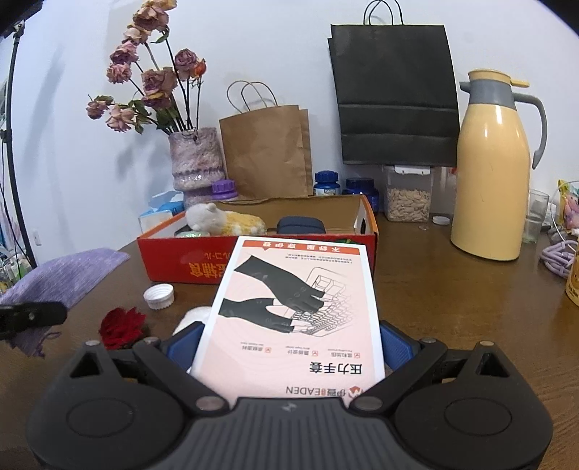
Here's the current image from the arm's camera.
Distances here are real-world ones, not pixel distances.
The distance from pixel (258,163) to pixel (135,246) is thirty-four centimetres.
From where the picture was taken, pixel (219,317) is about thirteen centimetres away.
Pixel (442,159) is at a depth of forty-five centimetres.
Pixel (161,179) lies at a distance from pixel (143,307) of about fifty-six centimetres.
Relative to the camera, pixel (258,163) sits at a depth of fifty-eight centimetres.
From the lens, pixel (161,179) is about seventy-three centimetres away.
Pixel (135,246) sits fifty-five centimetres from the camera.
